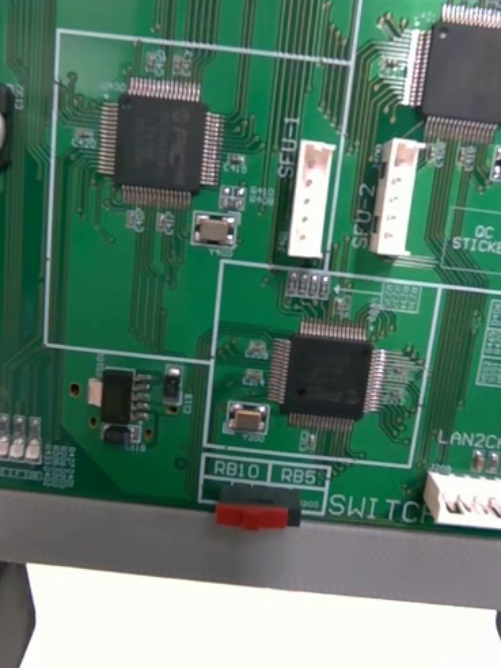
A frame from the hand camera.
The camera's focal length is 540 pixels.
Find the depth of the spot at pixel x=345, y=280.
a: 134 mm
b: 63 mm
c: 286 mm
b
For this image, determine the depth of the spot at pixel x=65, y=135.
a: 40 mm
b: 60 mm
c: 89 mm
b
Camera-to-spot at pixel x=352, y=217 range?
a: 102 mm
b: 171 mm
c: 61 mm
c
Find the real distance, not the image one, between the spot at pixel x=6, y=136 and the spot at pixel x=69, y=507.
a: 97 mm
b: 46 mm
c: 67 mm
b
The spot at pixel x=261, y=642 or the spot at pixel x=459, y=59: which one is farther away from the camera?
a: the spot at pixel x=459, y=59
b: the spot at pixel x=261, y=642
b
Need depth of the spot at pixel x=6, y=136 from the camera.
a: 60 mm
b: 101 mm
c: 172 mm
a
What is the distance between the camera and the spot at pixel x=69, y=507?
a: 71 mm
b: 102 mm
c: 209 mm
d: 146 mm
a
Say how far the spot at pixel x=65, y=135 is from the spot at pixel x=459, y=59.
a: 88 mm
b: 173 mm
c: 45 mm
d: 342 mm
c
